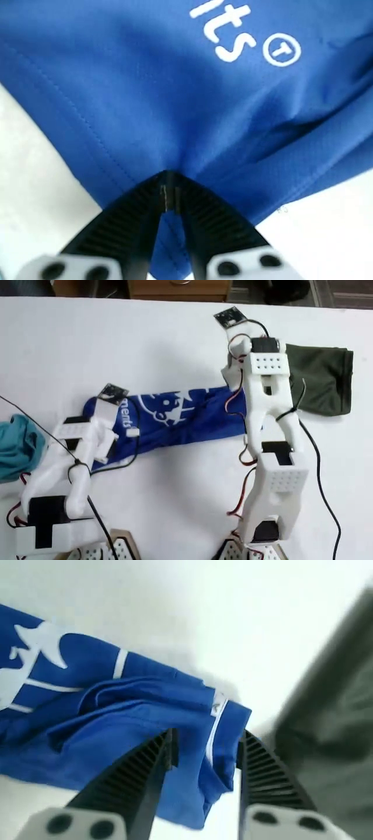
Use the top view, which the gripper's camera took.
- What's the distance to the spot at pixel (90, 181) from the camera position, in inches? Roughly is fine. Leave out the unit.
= 5
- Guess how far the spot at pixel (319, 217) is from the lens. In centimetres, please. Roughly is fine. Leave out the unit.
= 13
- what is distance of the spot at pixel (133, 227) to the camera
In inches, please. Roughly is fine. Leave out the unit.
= 3
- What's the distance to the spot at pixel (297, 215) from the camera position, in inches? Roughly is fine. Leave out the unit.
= 5
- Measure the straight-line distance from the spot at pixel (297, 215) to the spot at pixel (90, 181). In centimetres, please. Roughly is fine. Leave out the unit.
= 10
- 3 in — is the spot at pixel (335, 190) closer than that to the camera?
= no
